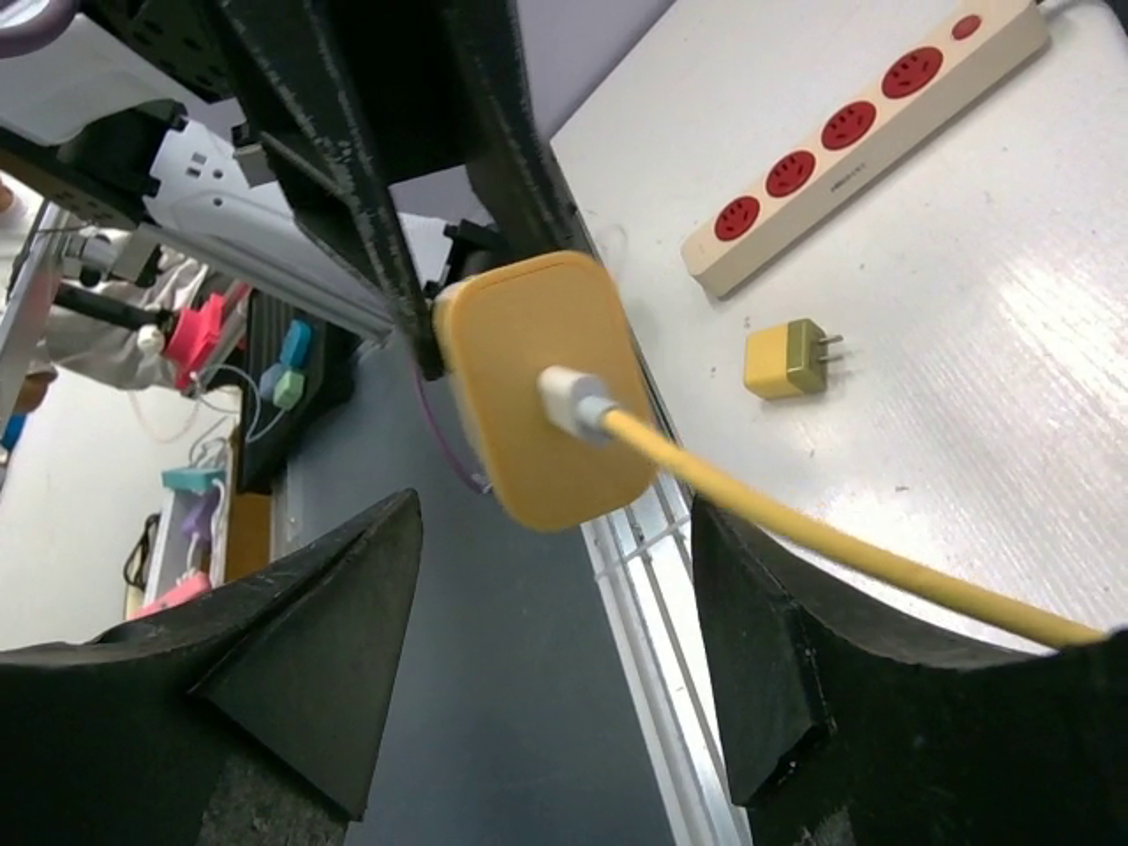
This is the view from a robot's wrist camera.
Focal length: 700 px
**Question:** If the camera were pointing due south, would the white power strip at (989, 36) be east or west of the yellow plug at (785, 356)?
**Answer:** west

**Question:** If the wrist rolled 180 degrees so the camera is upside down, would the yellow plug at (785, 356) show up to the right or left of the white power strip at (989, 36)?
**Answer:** right

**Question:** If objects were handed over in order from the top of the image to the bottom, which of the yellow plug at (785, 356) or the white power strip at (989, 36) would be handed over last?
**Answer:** the yellow plug

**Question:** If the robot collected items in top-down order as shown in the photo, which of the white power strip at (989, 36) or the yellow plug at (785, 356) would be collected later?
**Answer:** the yellow plug

